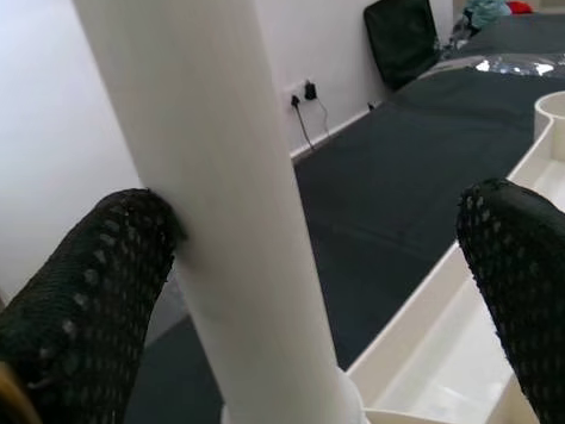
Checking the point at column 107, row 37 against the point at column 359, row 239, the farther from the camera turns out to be the point at column 359, row 239.
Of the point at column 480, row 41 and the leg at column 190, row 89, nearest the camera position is the leg at column 190, row 89.
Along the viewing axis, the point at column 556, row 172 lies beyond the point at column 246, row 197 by 10.6 in.
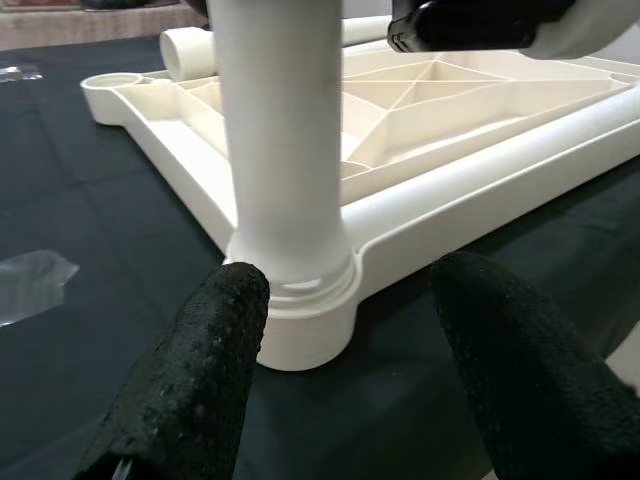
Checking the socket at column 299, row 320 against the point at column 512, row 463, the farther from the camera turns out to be the socket at column 299, row 320.
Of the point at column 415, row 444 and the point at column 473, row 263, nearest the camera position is the point at column 473, row 263.
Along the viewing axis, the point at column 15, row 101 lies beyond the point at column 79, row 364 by 9.0 in.
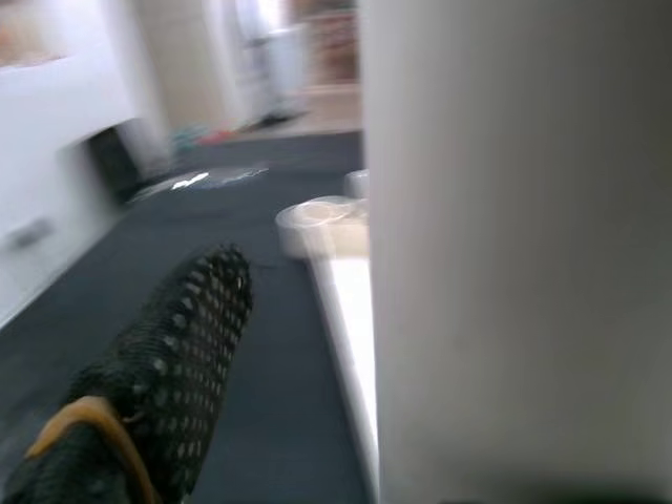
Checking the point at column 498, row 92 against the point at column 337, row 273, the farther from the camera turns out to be the point at column 337, row 273.
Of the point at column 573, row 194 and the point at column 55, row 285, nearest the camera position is the point at column 573, row 194.
